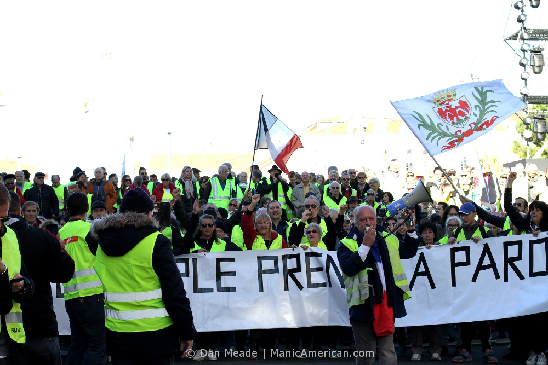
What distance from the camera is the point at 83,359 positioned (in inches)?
279

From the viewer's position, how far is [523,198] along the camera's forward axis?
11719 millimetres

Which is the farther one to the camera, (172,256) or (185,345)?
(185,345)

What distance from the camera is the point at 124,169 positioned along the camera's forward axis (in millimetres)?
18938

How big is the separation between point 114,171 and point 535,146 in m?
46.2

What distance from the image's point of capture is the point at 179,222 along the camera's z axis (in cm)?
1125

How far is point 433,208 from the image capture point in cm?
1531

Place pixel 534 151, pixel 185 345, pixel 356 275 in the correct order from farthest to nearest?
1. pixel 534 151
2. pixel 185 345
3. pixel 356 275

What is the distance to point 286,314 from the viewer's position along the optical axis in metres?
9.47

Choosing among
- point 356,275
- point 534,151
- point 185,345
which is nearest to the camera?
point 356,275

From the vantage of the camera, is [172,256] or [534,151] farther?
[534,151]

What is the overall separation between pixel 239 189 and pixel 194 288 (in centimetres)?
629

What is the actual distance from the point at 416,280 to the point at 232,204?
500 cm

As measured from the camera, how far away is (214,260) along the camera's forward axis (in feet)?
31.8

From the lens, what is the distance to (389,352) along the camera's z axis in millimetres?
6477

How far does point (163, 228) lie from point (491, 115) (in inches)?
191

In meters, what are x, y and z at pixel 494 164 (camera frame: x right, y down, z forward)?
(21.44, -1.70, 64.88)

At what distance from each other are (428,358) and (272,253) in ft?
8.81

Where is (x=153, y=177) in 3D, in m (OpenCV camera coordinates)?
(-3.15, -0.14, 17.41)

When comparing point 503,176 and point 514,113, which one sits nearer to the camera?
point 514,113

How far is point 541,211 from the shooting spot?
9055 mm

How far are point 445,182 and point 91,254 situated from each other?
10301mm

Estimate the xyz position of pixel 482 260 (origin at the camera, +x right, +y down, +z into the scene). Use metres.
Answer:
(2.99, 1.12, 9.58)
